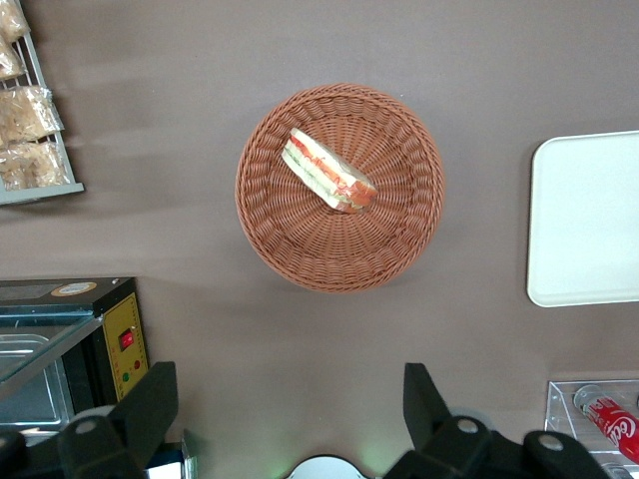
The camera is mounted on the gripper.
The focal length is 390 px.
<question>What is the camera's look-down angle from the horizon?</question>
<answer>about 76 deg</answer>
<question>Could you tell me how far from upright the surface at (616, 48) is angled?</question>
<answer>about 90 deg</answer>
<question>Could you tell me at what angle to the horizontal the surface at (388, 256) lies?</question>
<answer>about 54 deg</answer>
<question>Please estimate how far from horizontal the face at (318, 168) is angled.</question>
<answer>about 47 deg</answer>
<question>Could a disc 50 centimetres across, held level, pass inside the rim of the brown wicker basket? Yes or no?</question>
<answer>no</answer>
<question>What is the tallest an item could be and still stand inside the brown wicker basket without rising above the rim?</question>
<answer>about 5 centimetres</answer>
